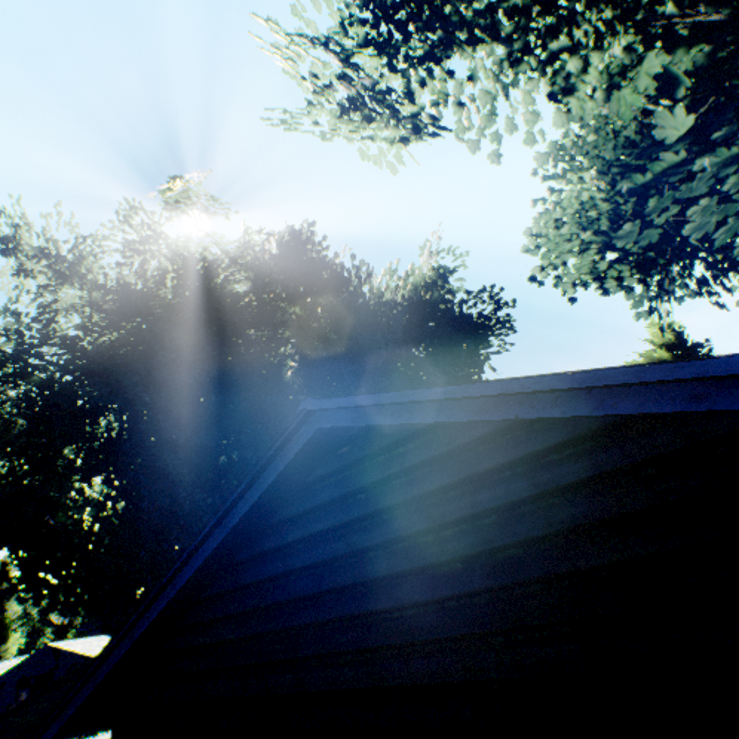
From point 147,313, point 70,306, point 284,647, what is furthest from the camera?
point 147,313

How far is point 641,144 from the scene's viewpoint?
1232 cm

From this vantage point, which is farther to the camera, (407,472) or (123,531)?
(123,531)

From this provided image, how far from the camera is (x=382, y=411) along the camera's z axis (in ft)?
10.8

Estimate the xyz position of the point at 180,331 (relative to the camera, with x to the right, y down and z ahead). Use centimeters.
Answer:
(-724, -143, 1788)

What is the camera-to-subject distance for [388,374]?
2295cm

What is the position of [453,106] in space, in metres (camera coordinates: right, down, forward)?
(1.85, -5.85, 10.44)

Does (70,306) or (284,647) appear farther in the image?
(70,306)

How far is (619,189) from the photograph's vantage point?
11671 millimetres

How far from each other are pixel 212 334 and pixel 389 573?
56.2 ft

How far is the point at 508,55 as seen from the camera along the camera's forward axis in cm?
926

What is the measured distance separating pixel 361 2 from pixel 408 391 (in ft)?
24.6

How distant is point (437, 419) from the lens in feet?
9.77

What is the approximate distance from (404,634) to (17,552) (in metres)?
18.0

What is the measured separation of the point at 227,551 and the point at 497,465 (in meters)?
3.03

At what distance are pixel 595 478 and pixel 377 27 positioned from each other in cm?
836

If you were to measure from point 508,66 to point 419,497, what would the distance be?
932 centimetres

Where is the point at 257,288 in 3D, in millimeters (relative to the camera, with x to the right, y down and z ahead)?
(-5138, -3677, 21420)

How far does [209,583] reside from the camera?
5153 mm

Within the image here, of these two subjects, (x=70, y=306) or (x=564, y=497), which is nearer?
(x=564, y=497)

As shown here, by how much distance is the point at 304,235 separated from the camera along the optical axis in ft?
75.2

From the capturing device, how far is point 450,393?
2840 millimetres

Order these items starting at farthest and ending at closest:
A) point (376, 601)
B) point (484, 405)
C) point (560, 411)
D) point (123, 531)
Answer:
point (123, 531)
point (376, 601)
point (484, 405)
point (560, 411)
